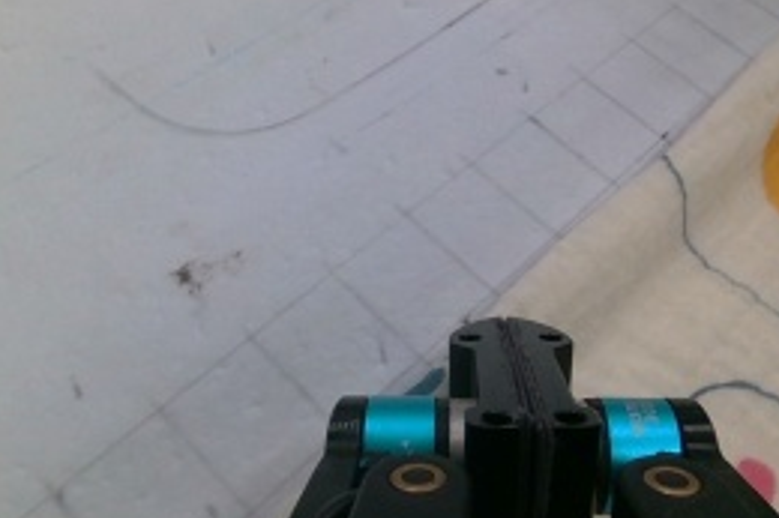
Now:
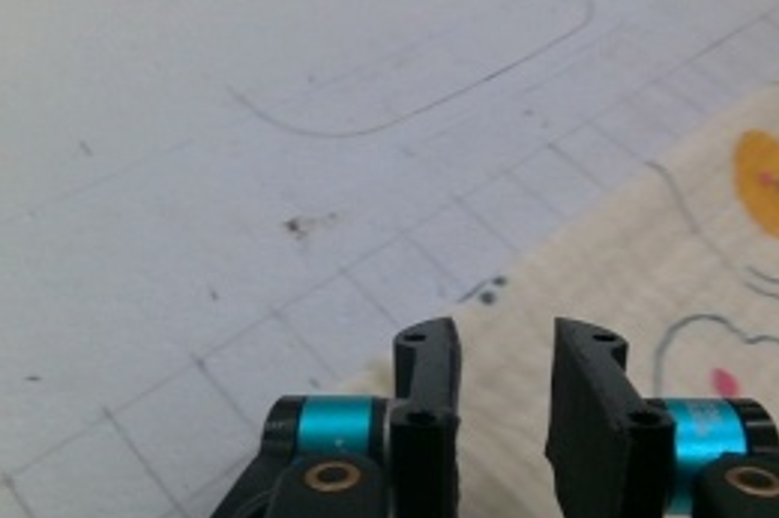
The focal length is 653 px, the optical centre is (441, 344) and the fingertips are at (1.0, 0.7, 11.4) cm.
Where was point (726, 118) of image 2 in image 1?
[759, 73]
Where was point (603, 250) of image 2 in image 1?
[602, 279]
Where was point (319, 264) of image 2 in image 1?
[219, 330]
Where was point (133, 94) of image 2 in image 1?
out of view
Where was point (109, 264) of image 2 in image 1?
out of view
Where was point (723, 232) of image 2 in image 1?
[750, 252]
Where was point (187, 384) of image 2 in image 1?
out of view
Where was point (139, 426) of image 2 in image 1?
out of view
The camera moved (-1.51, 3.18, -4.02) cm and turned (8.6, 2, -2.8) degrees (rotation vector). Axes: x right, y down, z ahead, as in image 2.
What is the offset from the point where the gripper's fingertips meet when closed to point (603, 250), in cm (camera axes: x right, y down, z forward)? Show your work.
Same point in image 1: (602, 279)
Lens distortion: small
Corrected for the turn = (602, 279) rotated by (-8.6, -2, 2.8) degrees = (578, 385)
Disparity in y = 385 − 250 = 135 px
Pixels from centre = 385 − 344 = 41 px
Depth = (focal length × move down − pixels from centre × move ahead) ÷ disparity = (653 × 3.18 − 41 × (-4.02)) ÷ 135 = (2076.54 − (-164.82)) ÷ 135 = 2241.36 ÷ 135 = 16.6 cm
Right of the camera = (x − centre x) × depth ÷ focal length = (603 − 441) × 16.6 ÷ 653 = 4.1 cm
Down from the camera = (y − centre y) × depth ÷ focal length = (250 − 344) × 16.6 ÷ 653 = -2.4 cm
Offset = (right, down, depth) − fingertips = (4.1, -2.4, 16.6) − (1.0, 0.7, 11.4) = (3.1, -3.1, 5.2) cm
Is that point where the fingertips would close? no
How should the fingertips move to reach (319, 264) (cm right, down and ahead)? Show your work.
Same point in image 1: (219, 330)
Lens distortion: small
Corrected for the turn = (219, 330) rotated by (-8.6, -2, 2.8) degrees = (190, 417)
Disparity in y = 417 − 264 = 153 px
Pixels from centre = 417 − 344 = 73 px
Depth = (focal length × move down − pixels from centre × move ahead) ÷ disparity = (653 × 3.18 − 73 × (-4.02)) ÷ 153 = (2076.54 − (-293.46)) ÷ 153 = 2370 ÷ 153 = 15.5 cm
Right of the camera = (x − centre x) × depth ÷ focal length = (319 − 441) × 15.5 ÷ 653 = -2.9 cm
Down from the camera = (y − centre y) × depth ÷ focal length = (264 − 344) × 15.5 ÷ 653 = -1.9 cm
Offset = (right, down, depth) − fingertips = (-2.9, -1.9, 15.5) − (1.0, 0.7, 11.4) = (-3.9, -2.6, 4.1) cm
Is that point where the fingertips would close? no
